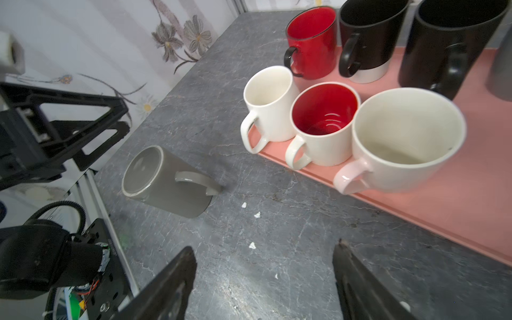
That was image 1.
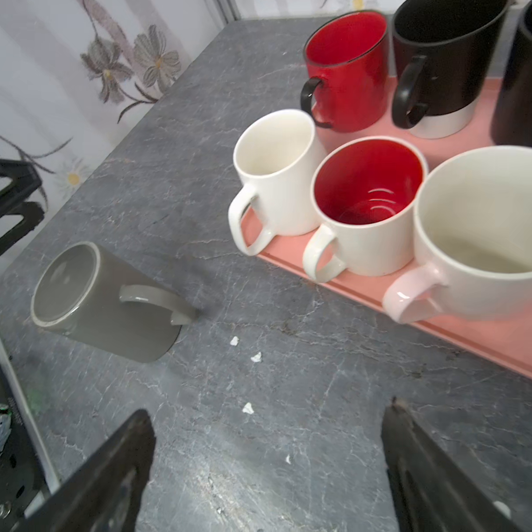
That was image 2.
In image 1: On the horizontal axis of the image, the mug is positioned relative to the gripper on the left.
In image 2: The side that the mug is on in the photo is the left.
